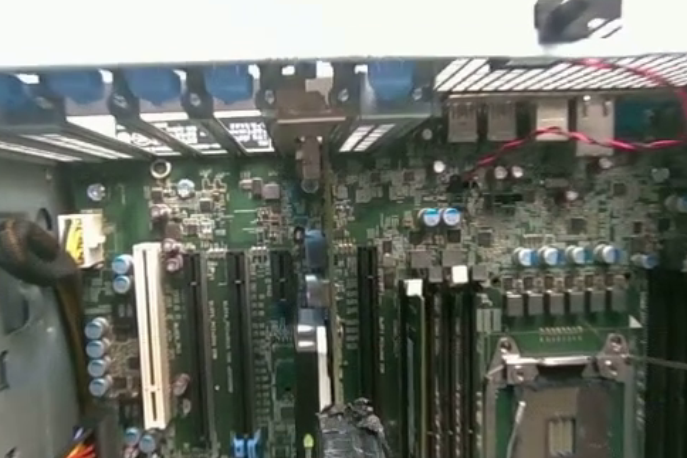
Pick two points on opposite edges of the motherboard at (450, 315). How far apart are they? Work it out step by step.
Physical size ≈ 27.6 cm
Edge pixels: (85, 308), (649, 319)
Size in the image = √((649 − 85)² + (319 − 308)²) = 564 px
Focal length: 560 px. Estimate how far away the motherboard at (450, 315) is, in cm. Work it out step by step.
Distance = focal length × physical size / size in the image = 560 × 27.6 / 564 = 27.4 cm
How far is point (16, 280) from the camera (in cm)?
22.0
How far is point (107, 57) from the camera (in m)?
0.11
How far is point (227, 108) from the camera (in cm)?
15.4
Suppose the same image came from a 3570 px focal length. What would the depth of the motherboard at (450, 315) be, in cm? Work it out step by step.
Distance = focal length × physical size / size in the image = 3570 × 27.6 / 564 = 174.7 cm
